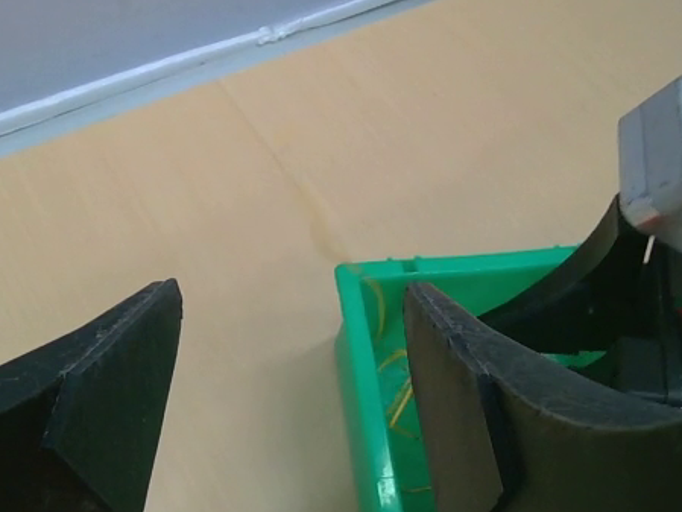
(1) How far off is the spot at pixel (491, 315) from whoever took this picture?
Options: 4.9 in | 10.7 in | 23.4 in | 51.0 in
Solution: 10.7 in
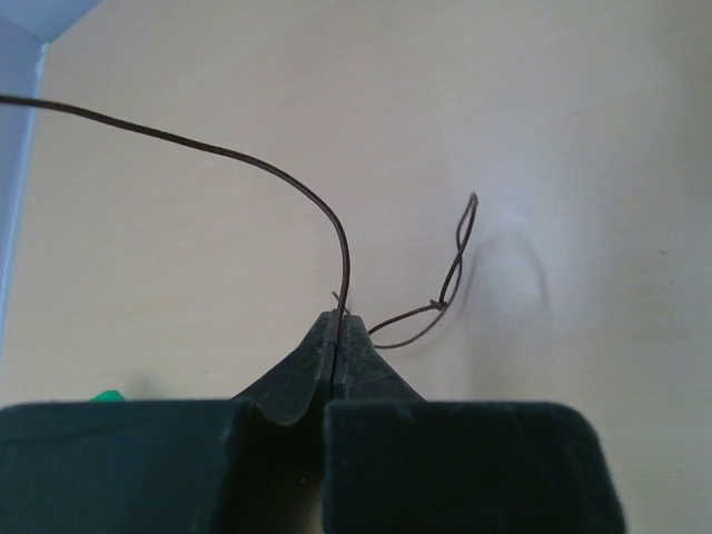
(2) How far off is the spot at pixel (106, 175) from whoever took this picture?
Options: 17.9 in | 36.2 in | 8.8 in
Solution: 17.9 in
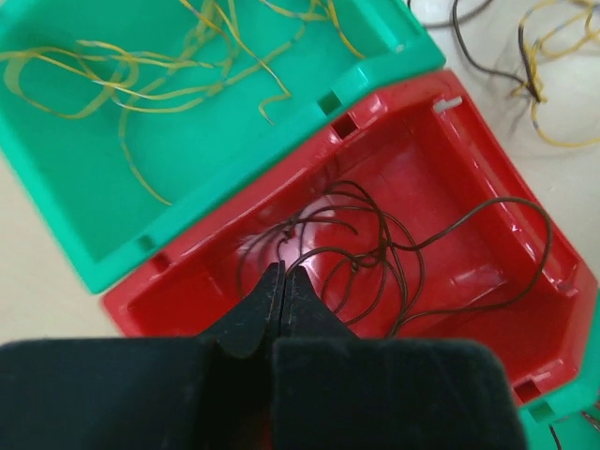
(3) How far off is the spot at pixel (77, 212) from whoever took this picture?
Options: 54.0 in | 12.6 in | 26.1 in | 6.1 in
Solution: 6.1 in
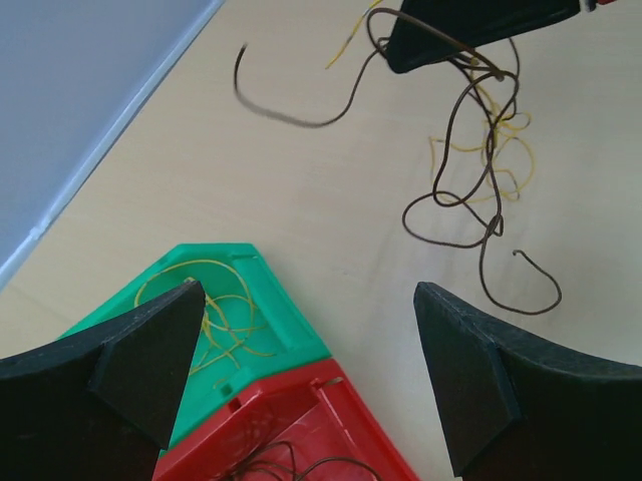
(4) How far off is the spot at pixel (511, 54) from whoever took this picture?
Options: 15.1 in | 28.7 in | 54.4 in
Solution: 15.1 in
